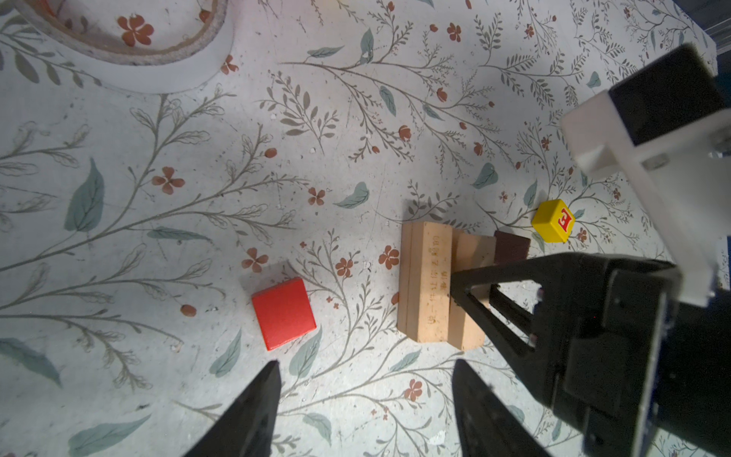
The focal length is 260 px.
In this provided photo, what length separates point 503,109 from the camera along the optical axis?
25.2 cm

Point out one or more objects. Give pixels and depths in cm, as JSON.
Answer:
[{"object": "red cube", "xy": [284, 313], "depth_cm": 15.0}]

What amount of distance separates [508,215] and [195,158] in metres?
0.256

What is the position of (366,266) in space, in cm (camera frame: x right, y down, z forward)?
(0.1, 2.6, 18.7)

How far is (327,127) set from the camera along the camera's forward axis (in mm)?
182

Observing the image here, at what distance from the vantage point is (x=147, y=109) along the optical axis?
14.3 cm

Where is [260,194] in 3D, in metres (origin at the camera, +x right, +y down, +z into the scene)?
(-0.066, -0.020, 0.162)

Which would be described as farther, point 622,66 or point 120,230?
point 622,66

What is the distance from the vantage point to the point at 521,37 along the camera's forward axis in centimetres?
26.9

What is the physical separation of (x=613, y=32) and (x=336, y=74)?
40.7cm

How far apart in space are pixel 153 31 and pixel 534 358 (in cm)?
25.9

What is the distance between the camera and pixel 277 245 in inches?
6.48

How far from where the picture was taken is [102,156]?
0.134m

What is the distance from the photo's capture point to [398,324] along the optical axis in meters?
0.190

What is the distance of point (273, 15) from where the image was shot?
0.172 m

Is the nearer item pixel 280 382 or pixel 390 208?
pixel 280 382

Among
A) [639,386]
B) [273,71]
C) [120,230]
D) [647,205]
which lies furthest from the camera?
[273,71]
